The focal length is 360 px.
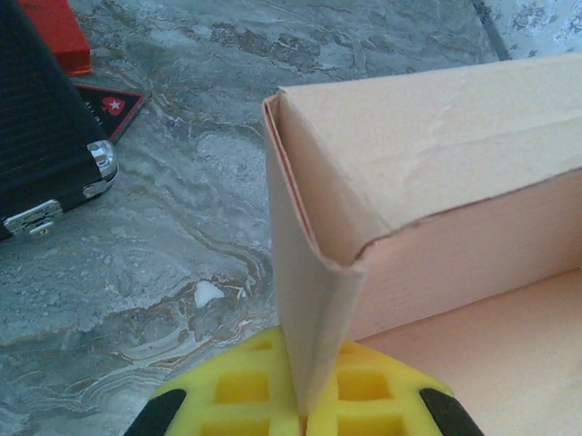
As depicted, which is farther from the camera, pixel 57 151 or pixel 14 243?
pixel 14 243

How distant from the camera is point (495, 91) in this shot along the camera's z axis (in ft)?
0.26

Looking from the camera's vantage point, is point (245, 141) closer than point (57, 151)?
No

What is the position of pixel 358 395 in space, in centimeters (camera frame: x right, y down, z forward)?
(1.3, 3.6, 7.2)

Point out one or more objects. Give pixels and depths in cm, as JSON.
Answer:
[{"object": "paper box", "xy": [427, 146], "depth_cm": 6.3}, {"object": "black case", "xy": [45, 119], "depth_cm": 18.6}]

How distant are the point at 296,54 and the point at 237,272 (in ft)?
0.77

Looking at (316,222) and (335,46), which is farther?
(335,46)

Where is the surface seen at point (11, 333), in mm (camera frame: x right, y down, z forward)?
(-168, 68, 208)

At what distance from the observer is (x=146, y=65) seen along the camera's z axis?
0.29 m

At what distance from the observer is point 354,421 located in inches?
2.27

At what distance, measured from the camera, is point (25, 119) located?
0.18 metres

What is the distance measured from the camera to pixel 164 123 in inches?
11.21

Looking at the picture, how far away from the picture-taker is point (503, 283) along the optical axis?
14.7 cm

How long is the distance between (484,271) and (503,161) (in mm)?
86

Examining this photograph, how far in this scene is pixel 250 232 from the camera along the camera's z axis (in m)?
0.30

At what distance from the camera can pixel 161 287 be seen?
9.98 inches

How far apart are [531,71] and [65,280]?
10.27 inches
